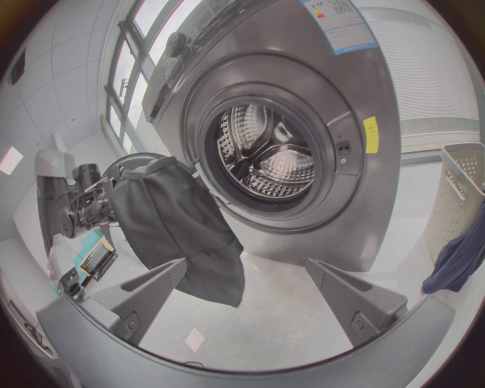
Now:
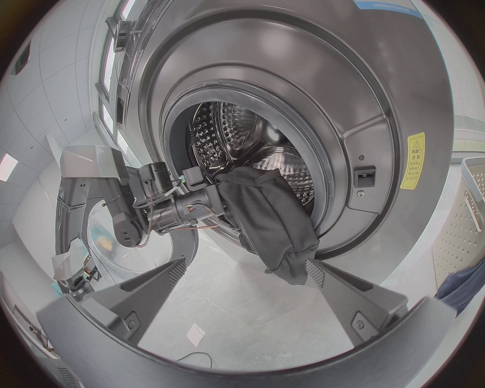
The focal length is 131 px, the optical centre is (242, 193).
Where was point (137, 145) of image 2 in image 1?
[164, 138]
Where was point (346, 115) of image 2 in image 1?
[326, 110]
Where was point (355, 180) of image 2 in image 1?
[338, 151]
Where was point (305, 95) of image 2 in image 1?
[303, 100]
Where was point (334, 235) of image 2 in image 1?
[331, 201]
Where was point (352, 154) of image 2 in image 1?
[333, 135]
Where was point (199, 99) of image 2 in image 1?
[235, 100]
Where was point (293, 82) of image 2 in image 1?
[296, 93]
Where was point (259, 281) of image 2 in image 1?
[266, 268]
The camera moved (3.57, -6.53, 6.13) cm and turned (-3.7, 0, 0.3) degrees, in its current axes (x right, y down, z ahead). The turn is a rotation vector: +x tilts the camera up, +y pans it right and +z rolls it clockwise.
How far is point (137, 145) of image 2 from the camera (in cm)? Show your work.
Match in image 1: (164, 138)
Lens distortion: too large to triangulate
Depth by eye ≈ 28.0 cm
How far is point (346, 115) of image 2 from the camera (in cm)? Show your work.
Match in image 1: (326, 110)
Lens distortion: too large to triangulate
Depth by eye ≈ 7.3 cm
